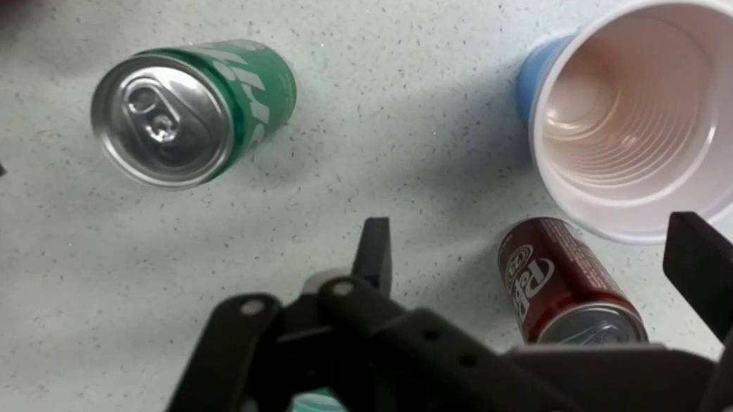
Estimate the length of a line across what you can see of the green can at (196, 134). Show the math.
Real span ≈ 5.4 cm
Opposite edges: (186, 46), (202, 183)
Span in pixels = sqrt((202 - 186)^2 + (183 - 46)^2) = 138 px
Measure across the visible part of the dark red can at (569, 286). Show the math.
Real span ≈ 5.1 cm
Opposite edges: (514, 305), (608, 273)
Span in pixels = sqrt((608 - 514)^2 + (305 - 273)^2) = 99 px
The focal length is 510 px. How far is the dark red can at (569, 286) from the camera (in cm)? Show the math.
Depth = focal length * real span / span in pixels = 510 * 5.1 / 99 = 26.3 cm
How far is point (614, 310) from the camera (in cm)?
23.9
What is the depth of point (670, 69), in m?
0.231
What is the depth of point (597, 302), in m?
0.239
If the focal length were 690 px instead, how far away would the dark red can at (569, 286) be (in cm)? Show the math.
Depth = focal length * real span / span in pixels = 690 * 5.1 / 99 = 35.5 cm
